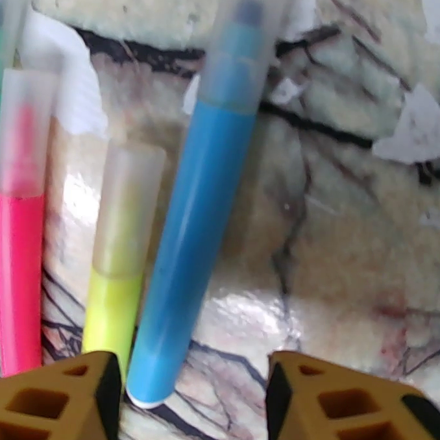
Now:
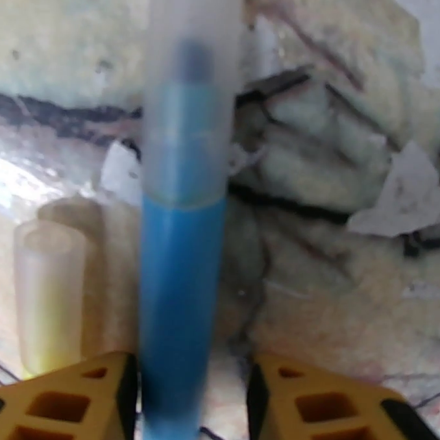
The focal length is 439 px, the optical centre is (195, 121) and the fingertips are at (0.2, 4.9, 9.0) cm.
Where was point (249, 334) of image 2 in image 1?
[291, 250]
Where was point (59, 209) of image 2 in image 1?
[145, 130]
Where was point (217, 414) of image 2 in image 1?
[256, 340]
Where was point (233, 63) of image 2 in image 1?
[279, 15]
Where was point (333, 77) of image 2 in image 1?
[358, 32]
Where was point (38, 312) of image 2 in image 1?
[119, 212]
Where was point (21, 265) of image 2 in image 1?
[111, 169]
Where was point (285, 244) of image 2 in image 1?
[323, 164]
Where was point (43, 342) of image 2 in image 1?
[118, 242]
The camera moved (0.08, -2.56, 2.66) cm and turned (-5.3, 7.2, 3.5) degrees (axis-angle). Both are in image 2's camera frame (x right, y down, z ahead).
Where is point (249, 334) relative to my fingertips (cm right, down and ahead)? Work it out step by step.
Match in image 1: (291, 250)
Lens distortion: too large to triangulate
Depth ≈ 9.0 cm
Right of the camera ≈ 1.2 cm
Down from the camera ≈ 4.8 cm
Offset = (right, down, depth) − fingertips = (1.2, 4.8, 9.0) − (0.2, 4.9, 9.0) = (1.0, -0.1, 0.0) cm
If I closed now, would that point be between the fingertips? yes
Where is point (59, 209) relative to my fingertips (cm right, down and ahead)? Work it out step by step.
Match in image 1: (145, 130)
Lens distortion: small
Corrected for the turn = (145, 130) rotated by (5.3, -7.2, -3.5) degrees = (87, 94)
Shift in y = 94 − 209 = -115 px
Pixels from centre = 94 − 121 = -27 px
Depth = (focal length × move down − pixels from centre × move ahead) / shift = (439 × (-2.56) − (-27) × 2.66) / (-115) = (-1123.84 − (-71.82)) / (-115) = -1052.02 / (-115) = 9.1 cm
Right of the camera ≈ -3.0 cm
Down from the camera ≈ 1.9 cm
Offset = (right, down, depth) − fingertips = (-3.0, 1.9, 9.1) − (0.2, 4.9, 9.0) = (-3.2, -3.0, 0.1) cm
If I closed now, would that point be between the fingertips? no
